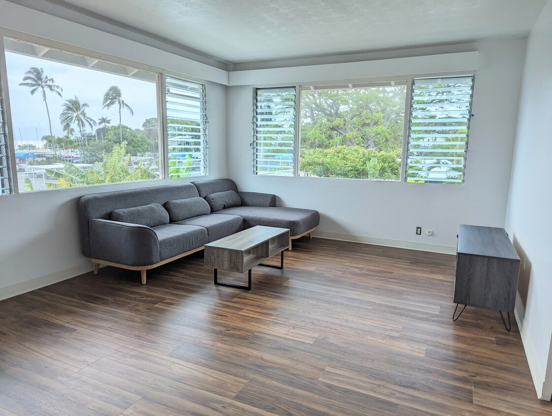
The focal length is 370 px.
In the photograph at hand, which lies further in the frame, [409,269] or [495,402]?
[409,269]

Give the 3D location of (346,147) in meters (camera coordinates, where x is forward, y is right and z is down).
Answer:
(5.33, 1.03, -0.88)

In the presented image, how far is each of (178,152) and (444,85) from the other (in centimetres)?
363

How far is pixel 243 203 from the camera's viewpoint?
5824mm

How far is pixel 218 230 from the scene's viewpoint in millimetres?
4461

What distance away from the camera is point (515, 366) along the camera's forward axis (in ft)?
7.54

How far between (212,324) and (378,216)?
3132 millimetres

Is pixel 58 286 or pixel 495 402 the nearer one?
pixel 495 402

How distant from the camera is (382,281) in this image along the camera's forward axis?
379 centimetres

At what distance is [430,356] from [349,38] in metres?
3.53

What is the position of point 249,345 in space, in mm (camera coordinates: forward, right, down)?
(2502, -182, 939)

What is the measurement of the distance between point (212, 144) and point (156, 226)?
6.64 ft

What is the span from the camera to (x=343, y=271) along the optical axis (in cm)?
405

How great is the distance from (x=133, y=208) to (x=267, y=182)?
2.35 meters

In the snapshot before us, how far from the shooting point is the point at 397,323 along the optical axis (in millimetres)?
2855

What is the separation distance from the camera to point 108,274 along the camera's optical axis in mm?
3893

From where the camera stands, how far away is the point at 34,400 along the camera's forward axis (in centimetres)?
193

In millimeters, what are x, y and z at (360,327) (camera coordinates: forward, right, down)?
(2797, 645, 911)

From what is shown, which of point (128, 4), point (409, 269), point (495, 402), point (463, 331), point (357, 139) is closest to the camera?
point (495, 402)

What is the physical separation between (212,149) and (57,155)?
2490mm

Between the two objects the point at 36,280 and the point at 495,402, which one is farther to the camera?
the point at 36,280

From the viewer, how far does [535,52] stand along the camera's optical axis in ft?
11.2

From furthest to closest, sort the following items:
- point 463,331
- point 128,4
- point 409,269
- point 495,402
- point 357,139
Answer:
point 357,139
point 409,269
point 128,4
point 463,331
point 495,402
